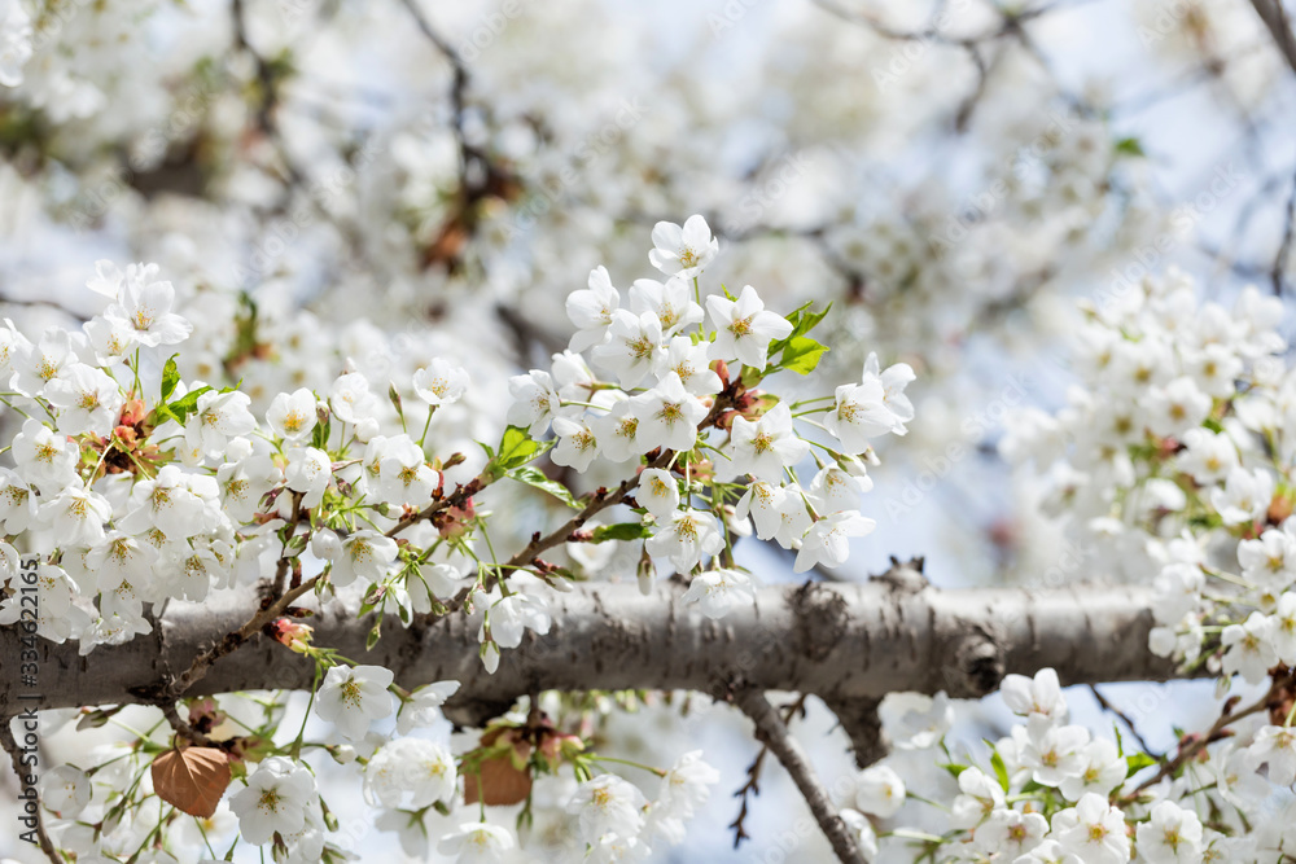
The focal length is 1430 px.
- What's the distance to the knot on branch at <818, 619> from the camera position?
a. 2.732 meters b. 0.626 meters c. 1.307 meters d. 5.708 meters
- b.
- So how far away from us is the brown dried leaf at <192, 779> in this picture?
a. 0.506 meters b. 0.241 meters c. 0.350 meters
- a.
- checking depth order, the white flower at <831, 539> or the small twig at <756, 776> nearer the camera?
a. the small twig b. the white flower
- b.
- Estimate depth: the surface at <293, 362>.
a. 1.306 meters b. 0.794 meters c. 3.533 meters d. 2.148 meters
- b.
